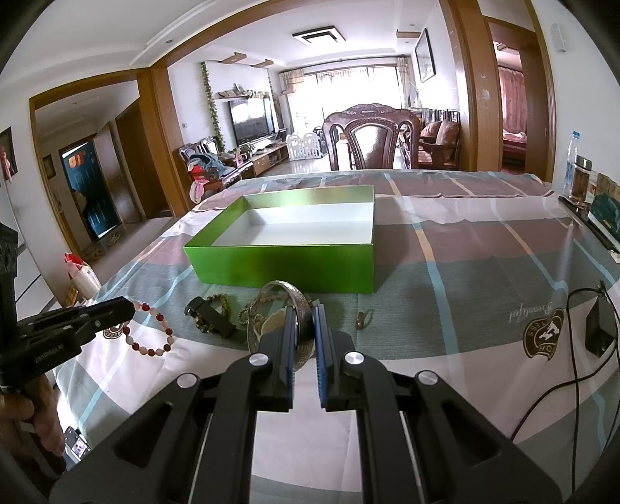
the spot at pixel column 155, row 81 distance from lens - 211.8 cm
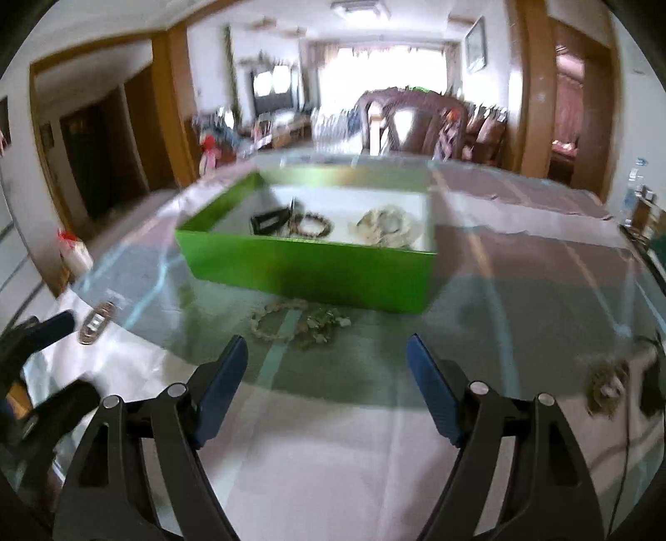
the spot at pixel column 204, row 136 distance from lens - 256.4 cm
